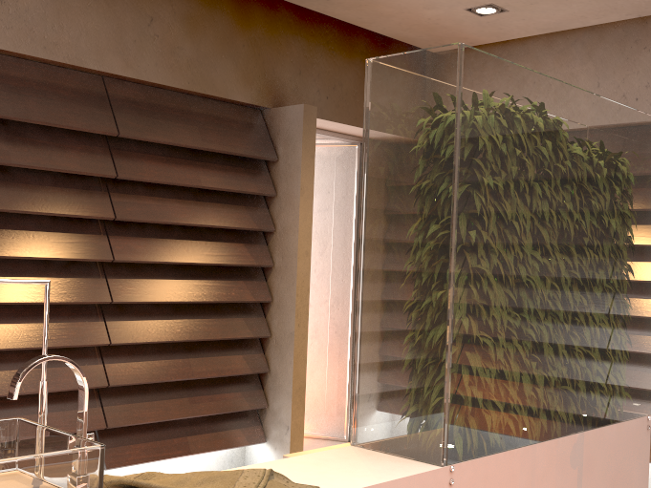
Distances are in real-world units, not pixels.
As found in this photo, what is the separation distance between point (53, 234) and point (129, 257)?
37 centimetres

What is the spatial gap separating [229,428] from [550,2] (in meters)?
2.69

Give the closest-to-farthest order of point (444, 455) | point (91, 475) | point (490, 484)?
point (91, 475) → point (444, 455) → point (490, 484)

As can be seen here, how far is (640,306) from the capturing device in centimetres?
330

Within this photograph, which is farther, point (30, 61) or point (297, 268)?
point (297, 268)

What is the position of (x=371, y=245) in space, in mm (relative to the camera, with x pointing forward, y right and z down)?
(2588, 140, 6)

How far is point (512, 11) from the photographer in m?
4.37

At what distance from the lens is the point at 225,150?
4.30 meters

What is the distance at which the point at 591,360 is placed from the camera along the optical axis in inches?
118

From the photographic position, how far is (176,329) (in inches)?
162

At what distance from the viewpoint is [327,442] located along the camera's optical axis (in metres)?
5.50

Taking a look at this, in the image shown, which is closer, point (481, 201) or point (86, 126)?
point (481, 201)

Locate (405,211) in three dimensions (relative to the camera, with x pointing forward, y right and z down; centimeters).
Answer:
(250, 24, -10)

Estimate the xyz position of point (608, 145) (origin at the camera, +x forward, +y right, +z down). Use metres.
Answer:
(3.07, 1.03, -0.36)

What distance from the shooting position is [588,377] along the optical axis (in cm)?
299

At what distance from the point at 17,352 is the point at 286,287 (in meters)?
1.42

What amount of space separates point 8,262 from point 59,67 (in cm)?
91

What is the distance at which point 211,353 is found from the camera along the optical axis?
433 cm

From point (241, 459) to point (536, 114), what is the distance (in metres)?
2.75

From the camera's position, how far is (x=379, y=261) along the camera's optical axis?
2560 mm

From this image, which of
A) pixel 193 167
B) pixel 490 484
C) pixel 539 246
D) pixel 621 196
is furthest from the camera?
pixel 193 167

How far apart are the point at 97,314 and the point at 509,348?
80.2 inches

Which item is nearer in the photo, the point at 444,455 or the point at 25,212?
the point at 444,455
